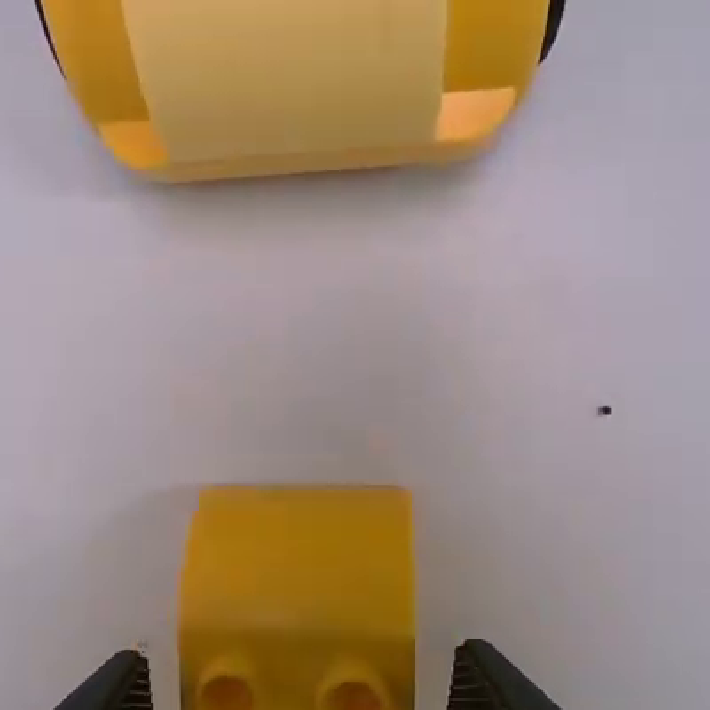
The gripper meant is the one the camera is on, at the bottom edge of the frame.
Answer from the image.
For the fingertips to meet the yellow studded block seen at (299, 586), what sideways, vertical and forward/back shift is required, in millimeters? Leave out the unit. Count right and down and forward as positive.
(0, -16, 1)
